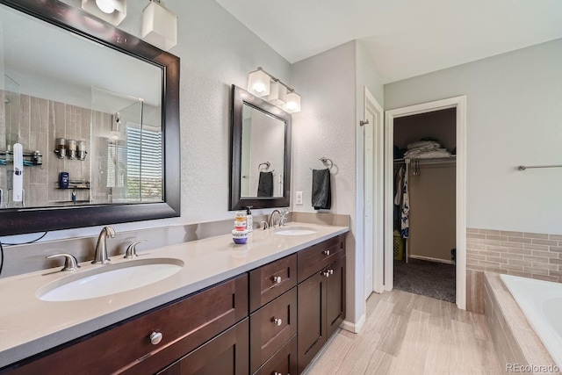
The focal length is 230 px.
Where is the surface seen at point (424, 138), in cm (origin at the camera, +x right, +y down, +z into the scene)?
(222, -76, 357)

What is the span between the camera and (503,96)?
216 centimetres

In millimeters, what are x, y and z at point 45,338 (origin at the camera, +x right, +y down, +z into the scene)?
(-495, 317, 485)

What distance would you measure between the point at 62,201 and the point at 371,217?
2395 millimetres

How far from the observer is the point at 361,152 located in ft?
6.79

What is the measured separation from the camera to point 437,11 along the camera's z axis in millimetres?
1651

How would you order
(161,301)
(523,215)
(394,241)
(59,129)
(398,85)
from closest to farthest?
(161,301) < (59,129) < (523,215) < (398,85) < (394,241)

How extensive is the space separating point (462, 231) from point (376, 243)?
2.67 ft

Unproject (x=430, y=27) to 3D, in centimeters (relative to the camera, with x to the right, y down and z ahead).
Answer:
(118, -126, 182)

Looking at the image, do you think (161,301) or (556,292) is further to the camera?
(556,292)

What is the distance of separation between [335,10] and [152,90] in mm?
1363

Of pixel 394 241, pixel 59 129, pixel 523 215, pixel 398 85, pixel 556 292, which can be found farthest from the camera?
pixel 394 241

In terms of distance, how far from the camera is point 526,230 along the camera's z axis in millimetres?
2045

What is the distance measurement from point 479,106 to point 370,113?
1001 mm

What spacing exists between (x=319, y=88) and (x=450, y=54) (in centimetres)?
129

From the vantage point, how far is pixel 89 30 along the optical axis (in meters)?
1.00

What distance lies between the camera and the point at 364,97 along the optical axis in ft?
7.02

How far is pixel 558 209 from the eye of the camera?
75.9 inches

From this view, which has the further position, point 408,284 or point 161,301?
point 408,284

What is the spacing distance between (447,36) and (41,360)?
288cm

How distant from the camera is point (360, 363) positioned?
62.6 inches

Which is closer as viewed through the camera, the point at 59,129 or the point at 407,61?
the point at 59,129

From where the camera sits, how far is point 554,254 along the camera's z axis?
1936mm
